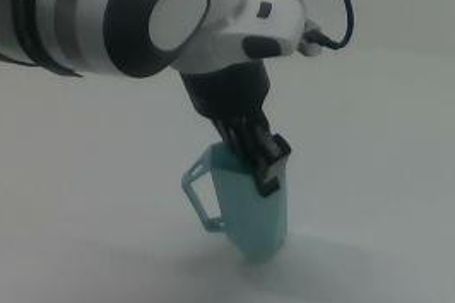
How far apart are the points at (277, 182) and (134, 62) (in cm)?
28.7
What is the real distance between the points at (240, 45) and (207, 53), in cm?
2.8
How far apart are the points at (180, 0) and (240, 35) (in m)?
0.091
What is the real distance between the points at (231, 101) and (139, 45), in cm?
16.7
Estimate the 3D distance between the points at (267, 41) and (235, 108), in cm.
8.6
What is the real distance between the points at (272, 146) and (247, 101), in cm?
4.8
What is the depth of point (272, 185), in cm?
102.2
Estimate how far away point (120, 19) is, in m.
0.749
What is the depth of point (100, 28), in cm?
74.8
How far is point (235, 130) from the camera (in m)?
0.954
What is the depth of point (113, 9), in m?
0.747
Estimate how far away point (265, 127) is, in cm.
94.5
